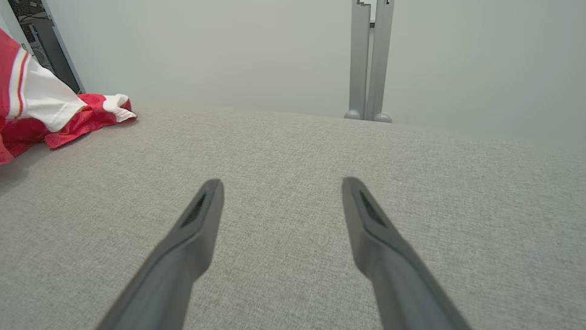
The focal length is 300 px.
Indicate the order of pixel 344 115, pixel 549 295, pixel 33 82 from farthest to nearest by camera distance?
pixel 344 115
pixel 33 82
pixel 549 295

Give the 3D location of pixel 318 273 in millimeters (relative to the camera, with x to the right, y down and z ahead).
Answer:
(17, 74, 207)

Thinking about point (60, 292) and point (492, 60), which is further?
point (492, 60)

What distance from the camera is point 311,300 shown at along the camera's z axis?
0.191m

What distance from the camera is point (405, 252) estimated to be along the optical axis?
0.077 metres

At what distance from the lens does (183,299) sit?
0.070 meters

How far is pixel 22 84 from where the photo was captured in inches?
14.17

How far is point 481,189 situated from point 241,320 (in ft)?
0.738

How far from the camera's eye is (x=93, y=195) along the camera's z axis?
29.5 centimetres

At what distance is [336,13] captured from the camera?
2.065 feet

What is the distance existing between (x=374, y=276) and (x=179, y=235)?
0.054 metres

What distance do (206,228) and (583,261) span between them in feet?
0.828

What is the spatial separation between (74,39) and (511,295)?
1265mm

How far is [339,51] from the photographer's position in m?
0.671

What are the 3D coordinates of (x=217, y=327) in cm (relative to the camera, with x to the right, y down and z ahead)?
(-4.7, 10.1, 18.1)

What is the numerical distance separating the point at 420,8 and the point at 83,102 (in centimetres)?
63.5

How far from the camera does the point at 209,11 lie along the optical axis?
0.726m

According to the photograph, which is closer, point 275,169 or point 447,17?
point 275,169

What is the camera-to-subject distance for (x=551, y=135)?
1.997 ft

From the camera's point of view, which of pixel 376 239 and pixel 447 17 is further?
pixel 447 17

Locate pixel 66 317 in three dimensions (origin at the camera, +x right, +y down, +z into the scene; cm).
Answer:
(-15.8, 10.7, 19.3)

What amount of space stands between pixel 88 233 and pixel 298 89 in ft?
1.960

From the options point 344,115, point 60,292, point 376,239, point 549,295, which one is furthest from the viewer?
point 344,115
